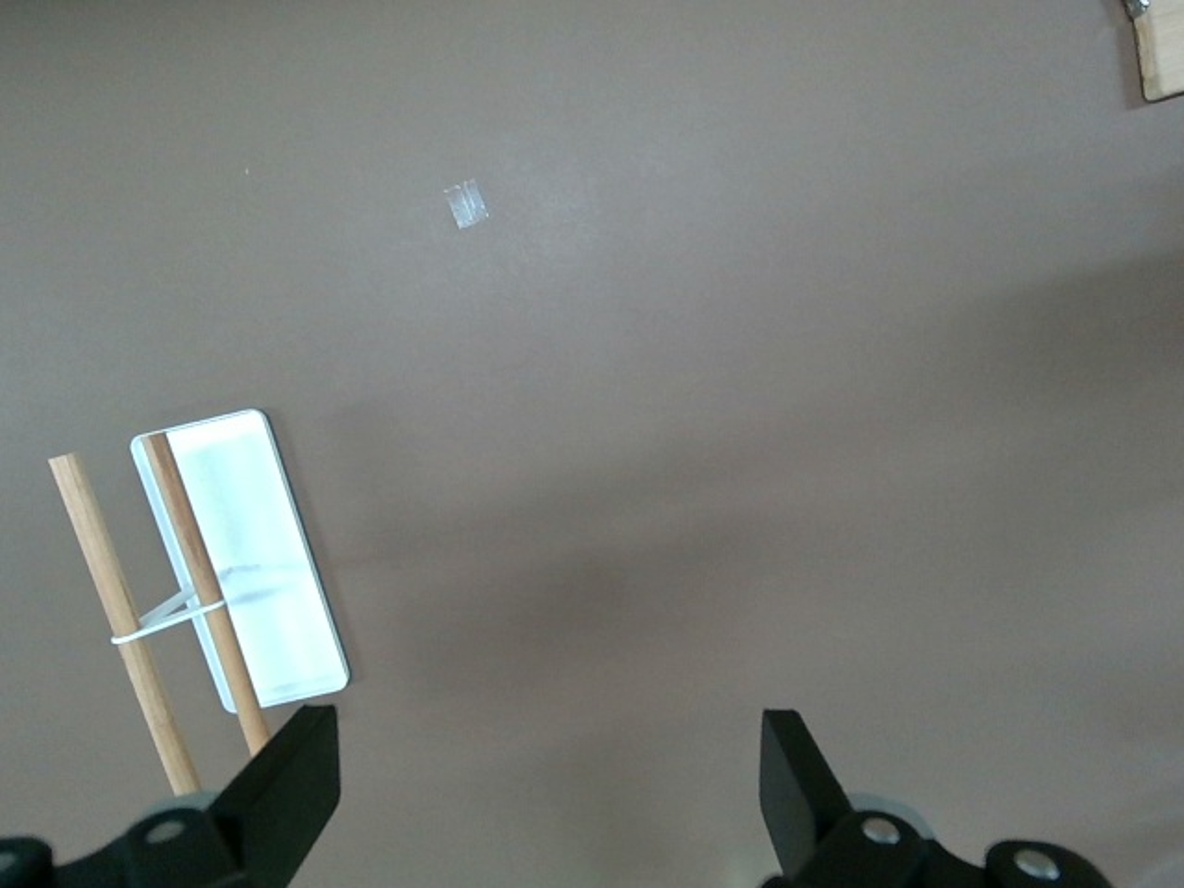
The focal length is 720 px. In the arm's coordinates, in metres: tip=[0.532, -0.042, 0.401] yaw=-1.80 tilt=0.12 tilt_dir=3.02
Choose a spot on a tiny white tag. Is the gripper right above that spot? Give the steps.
Tiny white tag: pixel (467, 202)
Spot straight below the gripper: (577, 426)
Gap right in the image ≈ -0.076 m
Gap up in the image ≈ 0.169 m
Image right, in the arm's axes = (cos(yaw), sin(yaw)) = (cos(-1.80), sin(-1.80)) = (-0.227, -0.974)
Image up, in the arm's axes = (-sin(yaw), cos(yaw)) = (0.974, -0.227)
Move = gap right * image right + gap up * image up = -0.076 * (-0.227, -0.974) + 0.169 * (0.974, -0.227) = (0.182, 0.036) m
New position = tip + move = (0.532, -0.042) + (0.182, 0.036) = (0.714, -0.006) m
Length of the move = sqrt(0.182^2 + 0.036^2) = 0.186 m
Lined up (within 0.02 m)? 0.186 >= 0.02, so no
